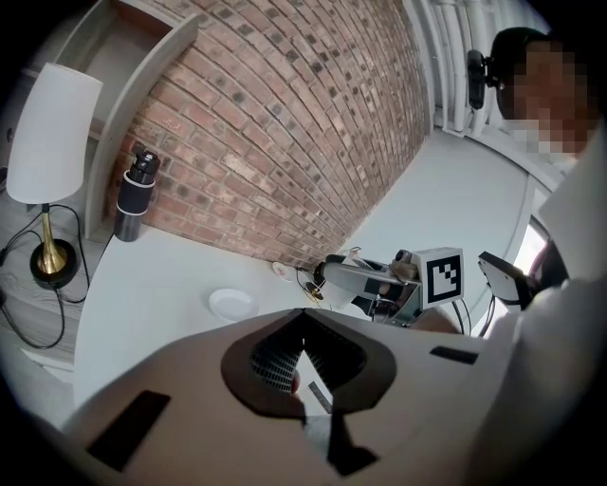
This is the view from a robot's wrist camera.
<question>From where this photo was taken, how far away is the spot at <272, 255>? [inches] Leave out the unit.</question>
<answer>32.3</answer>
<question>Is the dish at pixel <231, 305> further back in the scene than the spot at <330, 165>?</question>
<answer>No</answer>
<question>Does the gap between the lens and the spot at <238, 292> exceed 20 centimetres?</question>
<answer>Yes</answer>
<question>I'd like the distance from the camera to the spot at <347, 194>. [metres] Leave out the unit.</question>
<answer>0.843</answer>
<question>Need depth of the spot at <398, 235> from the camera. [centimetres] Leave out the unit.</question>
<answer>100.2</answer>
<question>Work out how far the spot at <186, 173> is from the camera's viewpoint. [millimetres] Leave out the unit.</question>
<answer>360</answer>
